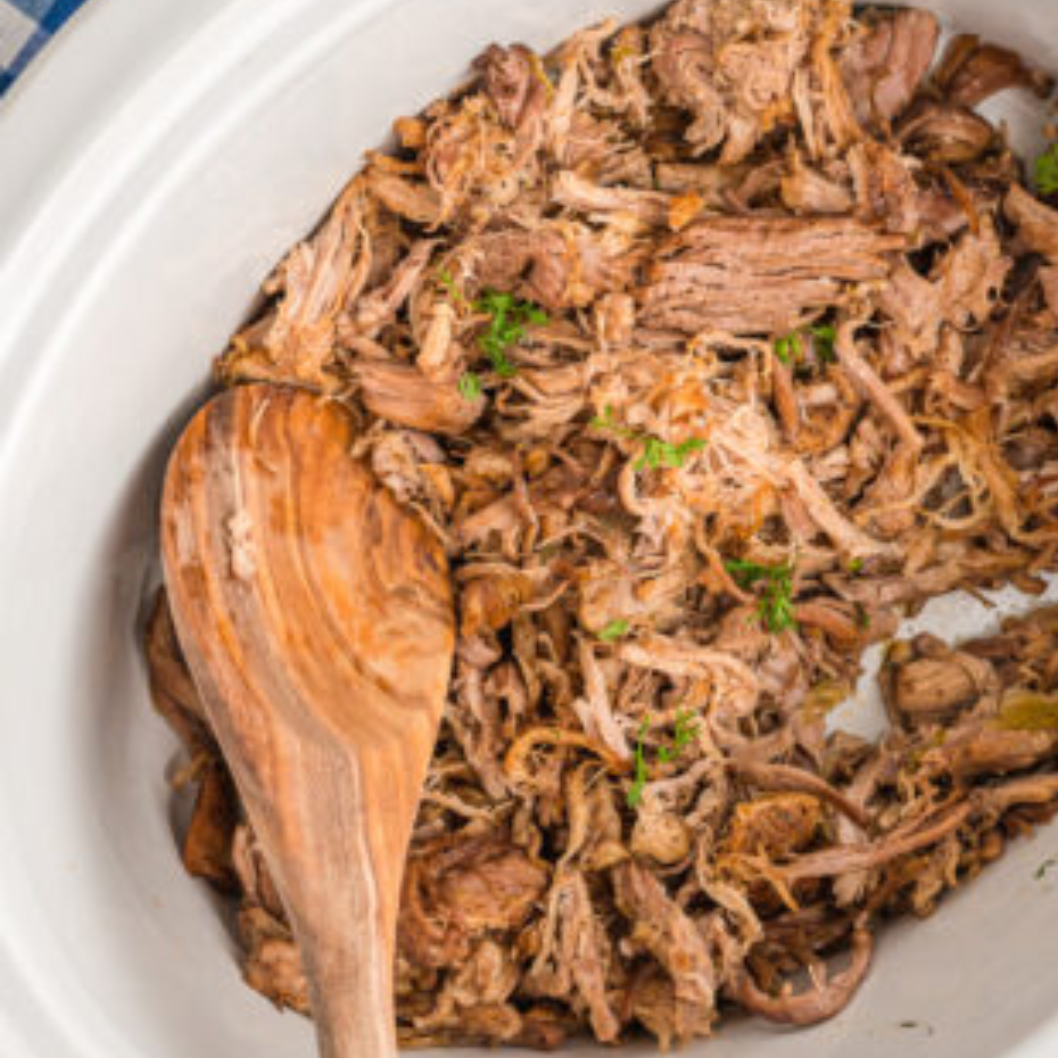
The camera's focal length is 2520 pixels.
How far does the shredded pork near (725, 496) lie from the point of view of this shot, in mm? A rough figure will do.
472 mm.
